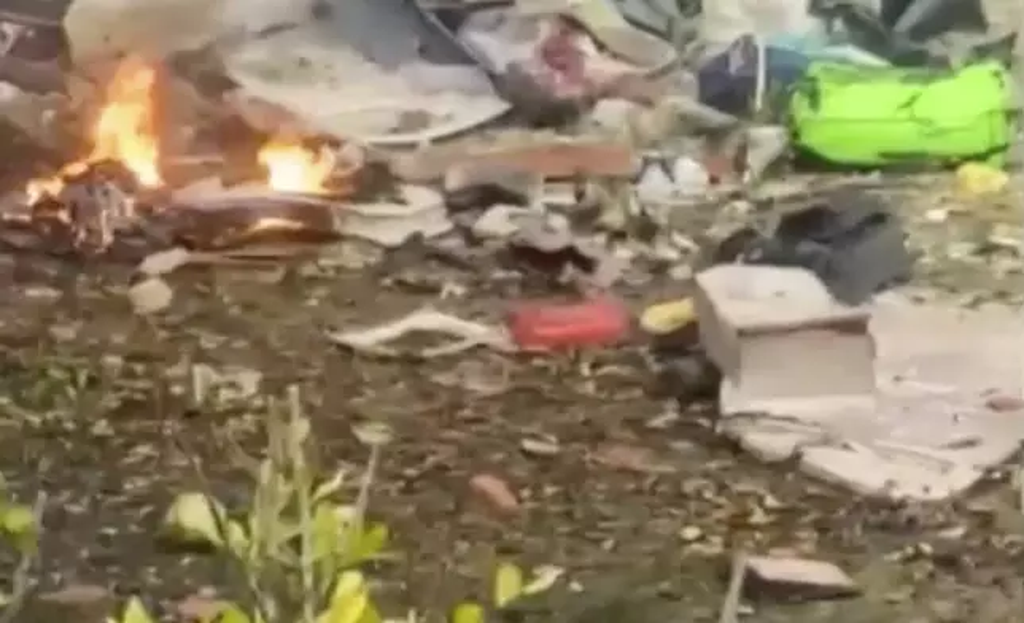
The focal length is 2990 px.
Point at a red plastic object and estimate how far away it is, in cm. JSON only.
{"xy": [570, 325], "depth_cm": 494.7}
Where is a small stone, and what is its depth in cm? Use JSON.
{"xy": [799, 579], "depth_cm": 454.7}
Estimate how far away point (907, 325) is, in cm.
491.6
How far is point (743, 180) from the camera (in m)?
5.076
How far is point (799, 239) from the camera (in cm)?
499.5
